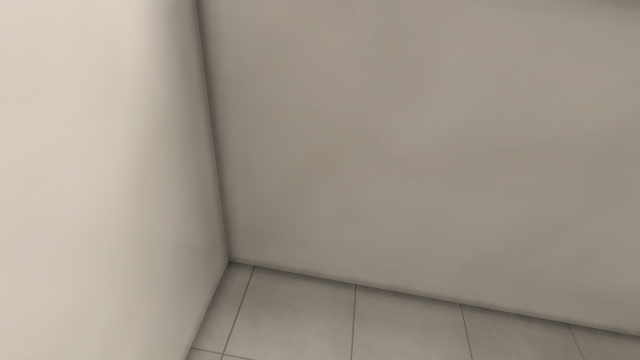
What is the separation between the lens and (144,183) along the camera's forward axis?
1.552ft

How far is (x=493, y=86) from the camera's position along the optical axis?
547 millimetres

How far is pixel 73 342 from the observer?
0.384 metres

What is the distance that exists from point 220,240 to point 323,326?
348mm

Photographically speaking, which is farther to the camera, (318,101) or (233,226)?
(233,226)

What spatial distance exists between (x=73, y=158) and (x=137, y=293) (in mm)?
258

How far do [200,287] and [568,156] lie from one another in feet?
2.675

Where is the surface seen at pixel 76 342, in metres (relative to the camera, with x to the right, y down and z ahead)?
(-0.290, 0.193, 0.389)

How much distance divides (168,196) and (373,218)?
446mm

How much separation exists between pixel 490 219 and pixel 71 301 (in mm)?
749

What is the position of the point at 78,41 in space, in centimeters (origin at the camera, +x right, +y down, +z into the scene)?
(-23.7, -13.6, 32.1)

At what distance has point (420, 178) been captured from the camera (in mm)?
683

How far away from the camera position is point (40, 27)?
281 millimetres

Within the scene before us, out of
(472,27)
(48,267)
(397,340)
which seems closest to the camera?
(48,267)

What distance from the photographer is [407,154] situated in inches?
25.64

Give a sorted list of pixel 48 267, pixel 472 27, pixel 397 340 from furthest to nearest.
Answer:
pixel 397 340 > pixel 472 27 > pixel 48 267

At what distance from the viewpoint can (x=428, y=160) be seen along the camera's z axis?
25.71 inches

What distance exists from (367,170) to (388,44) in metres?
0.256

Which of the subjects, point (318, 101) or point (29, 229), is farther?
point (318, 101)

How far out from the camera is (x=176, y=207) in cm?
58.3

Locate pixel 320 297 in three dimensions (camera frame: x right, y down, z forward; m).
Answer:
(0.001, 0.325, 0.903)

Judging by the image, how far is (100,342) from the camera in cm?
43.4

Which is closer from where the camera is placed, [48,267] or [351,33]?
[48,267]
